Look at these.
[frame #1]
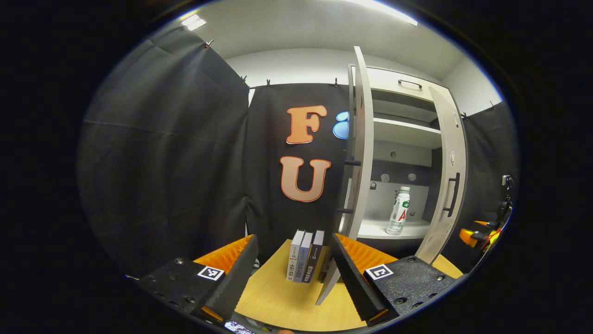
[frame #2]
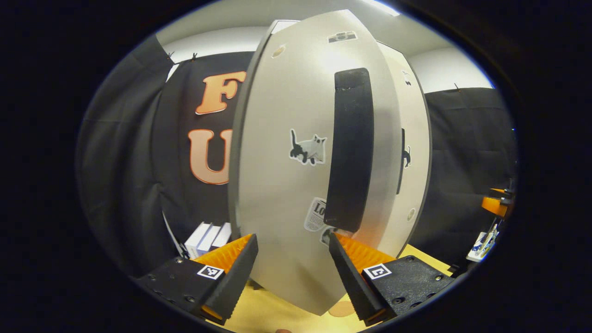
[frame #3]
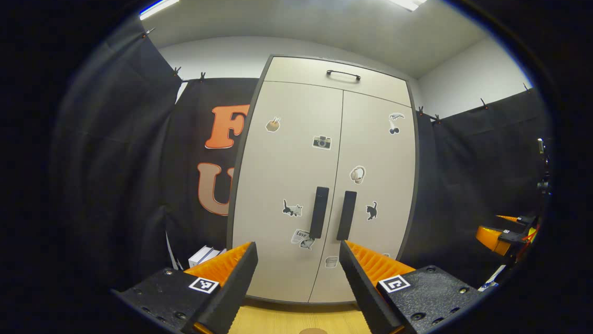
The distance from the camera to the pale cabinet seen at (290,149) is 44 cm.
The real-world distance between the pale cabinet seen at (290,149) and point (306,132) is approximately 7 cm.
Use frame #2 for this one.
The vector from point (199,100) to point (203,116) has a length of 13 cm.
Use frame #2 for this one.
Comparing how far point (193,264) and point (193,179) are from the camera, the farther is point (193,179).
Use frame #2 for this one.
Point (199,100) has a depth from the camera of 62 cm.
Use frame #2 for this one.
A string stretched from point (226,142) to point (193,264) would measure 69 cm.
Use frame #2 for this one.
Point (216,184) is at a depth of 68 cm.
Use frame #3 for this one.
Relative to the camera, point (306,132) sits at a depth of 45 cm.
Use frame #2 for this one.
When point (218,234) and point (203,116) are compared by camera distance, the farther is point (203,116).
